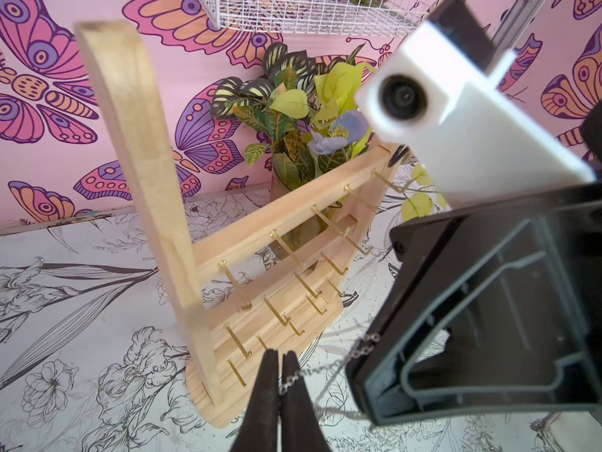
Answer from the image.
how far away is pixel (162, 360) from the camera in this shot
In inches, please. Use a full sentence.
The camera sees pixel (162, 360) at a depth of 13.0 inches.
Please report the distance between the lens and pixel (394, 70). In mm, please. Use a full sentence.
The distance between the lens and pixel (394, 70) is 90 millimetres.
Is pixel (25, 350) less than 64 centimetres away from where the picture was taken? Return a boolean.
True
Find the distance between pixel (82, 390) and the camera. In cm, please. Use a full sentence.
The distance between the lens and pixel (82, 390) is 29.2 centimetres.
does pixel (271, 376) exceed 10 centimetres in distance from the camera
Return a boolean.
False
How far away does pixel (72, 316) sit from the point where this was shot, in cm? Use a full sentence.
The estimated depth of pixel (72, 316) from the camera is 33.5 centimetres.
